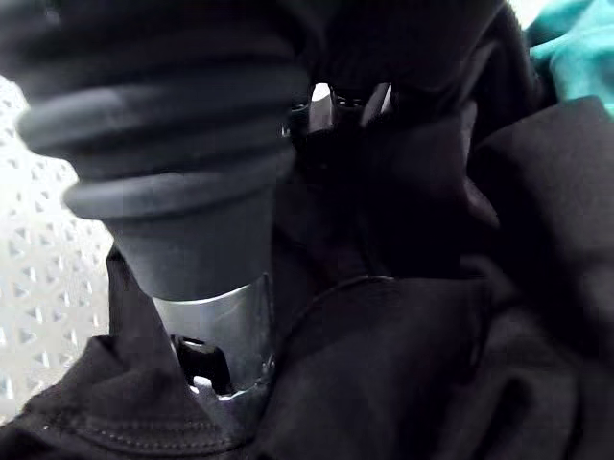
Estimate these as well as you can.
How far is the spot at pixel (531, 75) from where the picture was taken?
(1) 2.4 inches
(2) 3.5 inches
2

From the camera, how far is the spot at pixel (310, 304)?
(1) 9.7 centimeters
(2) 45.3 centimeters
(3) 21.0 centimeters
1

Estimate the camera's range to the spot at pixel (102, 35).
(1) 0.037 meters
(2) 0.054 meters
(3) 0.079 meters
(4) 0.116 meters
1

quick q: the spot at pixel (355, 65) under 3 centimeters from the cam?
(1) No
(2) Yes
1

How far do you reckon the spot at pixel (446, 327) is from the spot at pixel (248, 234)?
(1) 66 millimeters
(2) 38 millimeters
1

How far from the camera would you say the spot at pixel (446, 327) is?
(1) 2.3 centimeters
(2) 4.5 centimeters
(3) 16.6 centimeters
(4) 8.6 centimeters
4

